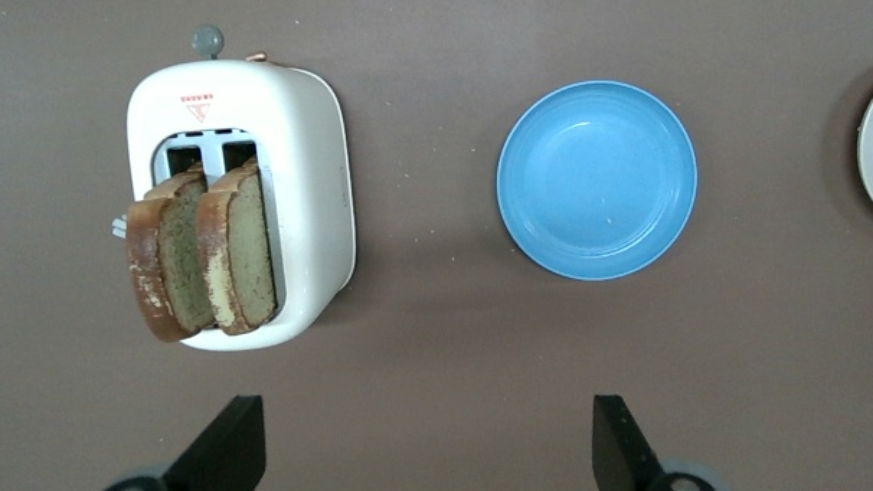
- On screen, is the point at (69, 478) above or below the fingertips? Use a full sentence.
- In the frame, the point at (69, 478) is below the fingertips.
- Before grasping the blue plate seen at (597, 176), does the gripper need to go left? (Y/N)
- N
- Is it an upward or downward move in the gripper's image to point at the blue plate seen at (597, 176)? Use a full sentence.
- Judging by the wrist camera, the tool tip reaches alignment with the blue plate seen at (597, 176) by moving up.
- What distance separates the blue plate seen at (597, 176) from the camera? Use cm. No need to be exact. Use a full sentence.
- The scene depth at the blue plate seen at (597, 176) is 56cm.
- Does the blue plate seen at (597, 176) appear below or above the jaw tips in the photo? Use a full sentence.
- The blue plate seen at (597, 176) appears above the jaw tips in the photo.
